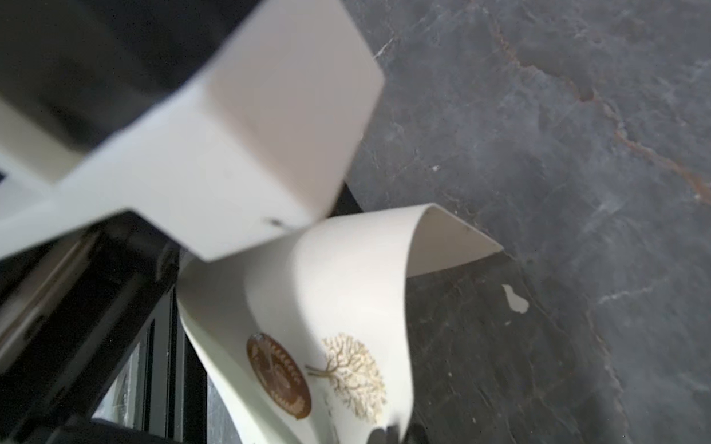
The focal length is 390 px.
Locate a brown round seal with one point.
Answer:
(277, 375)

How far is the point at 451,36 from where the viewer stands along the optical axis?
0.183m

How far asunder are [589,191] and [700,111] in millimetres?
39

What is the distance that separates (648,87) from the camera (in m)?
0.121

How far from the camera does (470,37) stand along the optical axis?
17.6cm

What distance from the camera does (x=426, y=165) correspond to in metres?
0.173

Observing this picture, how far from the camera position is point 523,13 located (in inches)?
6.32

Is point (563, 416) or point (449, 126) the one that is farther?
point (449, 126)

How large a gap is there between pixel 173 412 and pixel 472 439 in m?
0.198

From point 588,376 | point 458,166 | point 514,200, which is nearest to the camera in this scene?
point 588,376

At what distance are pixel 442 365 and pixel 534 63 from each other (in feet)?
0.391

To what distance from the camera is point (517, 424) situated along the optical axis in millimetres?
122

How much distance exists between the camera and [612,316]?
112 mm

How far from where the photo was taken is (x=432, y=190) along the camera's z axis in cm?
16.8

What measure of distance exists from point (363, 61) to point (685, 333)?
0.114m

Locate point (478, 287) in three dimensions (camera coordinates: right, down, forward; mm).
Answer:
(48, 23, 143)

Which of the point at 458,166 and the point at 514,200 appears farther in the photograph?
the point at 458,166

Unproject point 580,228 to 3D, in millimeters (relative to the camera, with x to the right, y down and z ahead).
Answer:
(77, 2, 124)
